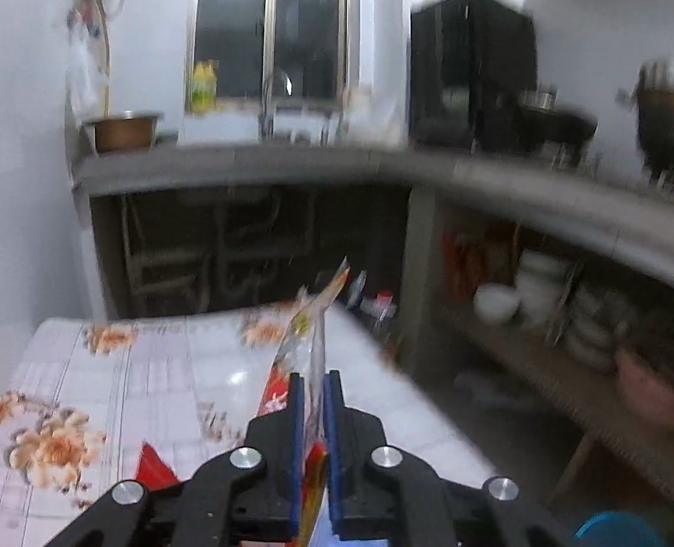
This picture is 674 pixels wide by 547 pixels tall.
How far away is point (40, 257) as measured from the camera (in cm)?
62.2

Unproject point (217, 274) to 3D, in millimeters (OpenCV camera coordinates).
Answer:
(-472, 1, 1439)

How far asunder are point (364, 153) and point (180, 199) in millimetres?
603

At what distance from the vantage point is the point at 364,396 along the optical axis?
467mm

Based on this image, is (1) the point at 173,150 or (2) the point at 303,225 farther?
(2) the point at 303,225

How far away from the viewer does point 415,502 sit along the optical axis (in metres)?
0.06

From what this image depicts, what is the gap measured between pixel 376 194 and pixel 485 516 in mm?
1512

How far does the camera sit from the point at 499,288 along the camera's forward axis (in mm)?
988

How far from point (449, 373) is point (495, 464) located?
41.5 cm

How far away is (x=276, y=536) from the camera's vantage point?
0.07 metres

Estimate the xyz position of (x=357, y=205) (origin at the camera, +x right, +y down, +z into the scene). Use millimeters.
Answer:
(87, -285, 1558)

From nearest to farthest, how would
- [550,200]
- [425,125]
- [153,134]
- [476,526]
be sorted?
[476,526], [550,200], [153,134], [425,125]

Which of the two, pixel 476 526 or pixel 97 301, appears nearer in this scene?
pixel 476 526

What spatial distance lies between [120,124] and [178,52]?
619 mm

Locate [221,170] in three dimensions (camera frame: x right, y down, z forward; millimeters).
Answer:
(-323, -297, 1002)

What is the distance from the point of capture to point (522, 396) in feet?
3.60

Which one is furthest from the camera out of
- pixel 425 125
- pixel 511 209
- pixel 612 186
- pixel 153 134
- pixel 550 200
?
pixel 425 125

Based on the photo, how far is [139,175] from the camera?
0.92 metres

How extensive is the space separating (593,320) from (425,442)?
0.57 meters

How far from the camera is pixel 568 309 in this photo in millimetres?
816

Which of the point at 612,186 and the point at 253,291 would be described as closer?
the point at 612,186

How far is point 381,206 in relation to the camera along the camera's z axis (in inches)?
60.89

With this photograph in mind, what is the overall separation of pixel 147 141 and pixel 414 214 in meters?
0.87
